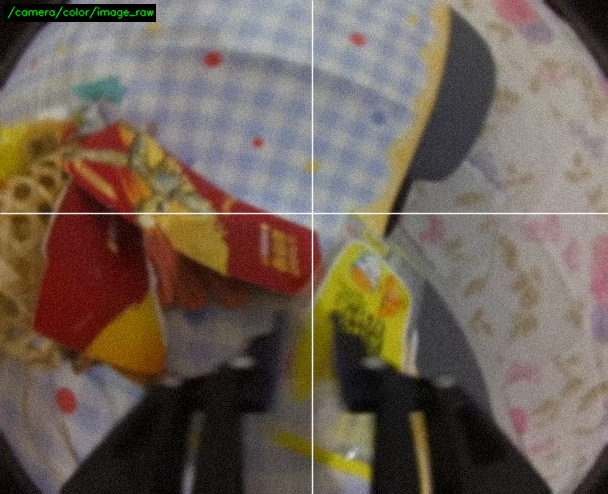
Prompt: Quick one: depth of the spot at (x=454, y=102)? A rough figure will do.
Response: roughly 17 centimeters

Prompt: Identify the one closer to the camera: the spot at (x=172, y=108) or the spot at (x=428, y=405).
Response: the spot at (x=428, y=405)

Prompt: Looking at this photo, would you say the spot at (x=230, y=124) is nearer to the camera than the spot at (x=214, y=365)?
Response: no

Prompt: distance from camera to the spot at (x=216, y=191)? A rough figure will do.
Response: roughly 17 centimeters

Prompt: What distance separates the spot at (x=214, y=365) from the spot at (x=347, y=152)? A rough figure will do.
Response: roughly 21 centimeters

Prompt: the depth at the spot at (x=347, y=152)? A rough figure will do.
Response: roughly 20 centimeters

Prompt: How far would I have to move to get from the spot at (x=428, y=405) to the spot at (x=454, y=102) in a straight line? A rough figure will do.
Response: roughly 28 centimeters

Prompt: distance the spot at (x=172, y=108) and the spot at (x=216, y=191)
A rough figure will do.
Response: roughly 9 centimeters

